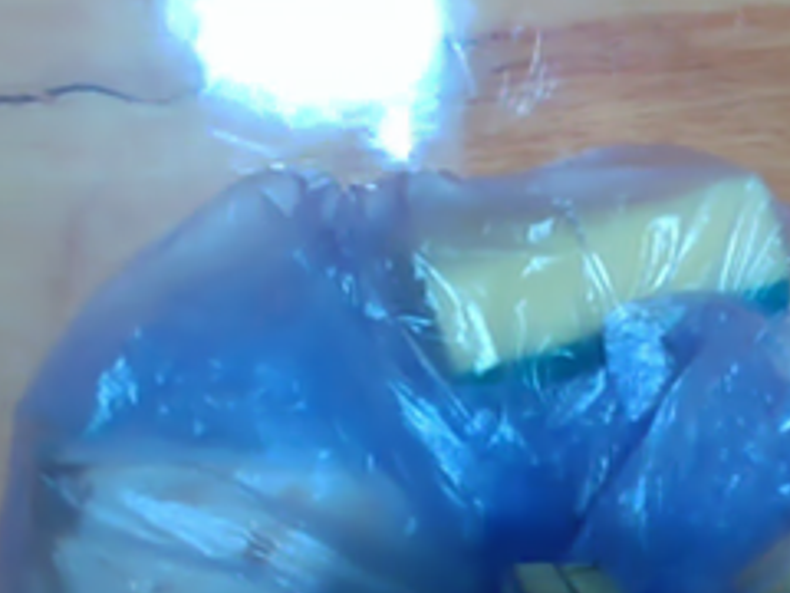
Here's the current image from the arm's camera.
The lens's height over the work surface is 0.408 m.
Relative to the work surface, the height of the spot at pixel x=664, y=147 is 0.000 m.
